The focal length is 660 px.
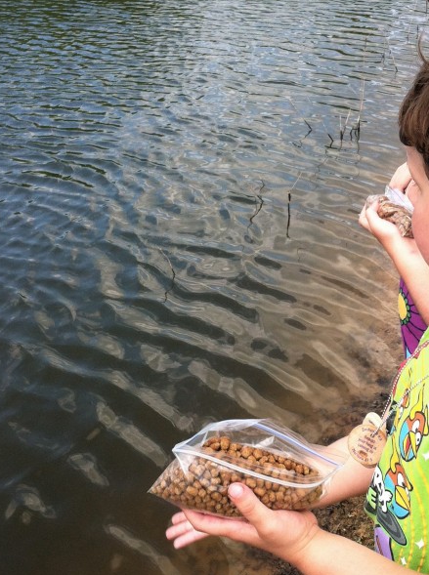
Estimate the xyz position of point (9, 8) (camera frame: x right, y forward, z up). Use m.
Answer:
(-4.61, 15.63, 6.33)

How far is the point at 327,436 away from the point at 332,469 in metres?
2.54

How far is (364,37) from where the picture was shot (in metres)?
12.8

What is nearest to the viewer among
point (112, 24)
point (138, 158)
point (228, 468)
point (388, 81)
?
point (228, 468)

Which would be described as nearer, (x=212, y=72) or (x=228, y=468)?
(x=228, y=468)

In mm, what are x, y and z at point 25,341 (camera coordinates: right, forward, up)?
(-1488, 5391, -431)

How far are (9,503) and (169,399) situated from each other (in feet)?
4.01

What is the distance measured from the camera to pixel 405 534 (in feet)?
4.64

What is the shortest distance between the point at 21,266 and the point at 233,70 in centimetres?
624

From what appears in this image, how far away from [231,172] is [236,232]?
1407 mm

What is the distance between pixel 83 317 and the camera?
5623mm

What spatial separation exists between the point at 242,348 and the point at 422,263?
9.89 feet

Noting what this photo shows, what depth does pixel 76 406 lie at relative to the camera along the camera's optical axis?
4.71 metres

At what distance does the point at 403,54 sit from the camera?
11.8 metres

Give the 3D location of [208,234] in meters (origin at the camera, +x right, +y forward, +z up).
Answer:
(-0.05, 6.66, 0.53)

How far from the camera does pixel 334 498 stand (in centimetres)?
181

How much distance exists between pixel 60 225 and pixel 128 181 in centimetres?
114

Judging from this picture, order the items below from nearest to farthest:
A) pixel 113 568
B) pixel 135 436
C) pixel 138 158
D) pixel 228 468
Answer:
pixel 228 468 < pixel 113 568 < pixel 135 436 < pixel 138 158

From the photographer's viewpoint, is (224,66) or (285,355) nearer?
(285,355)

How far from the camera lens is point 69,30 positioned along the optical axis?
45.3 feet

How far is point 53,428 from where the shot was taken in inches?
179

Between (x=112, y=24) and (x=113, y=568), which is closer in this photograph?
(x=113, y=568)

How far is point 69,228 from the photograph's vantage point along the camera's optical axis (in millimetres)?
6891
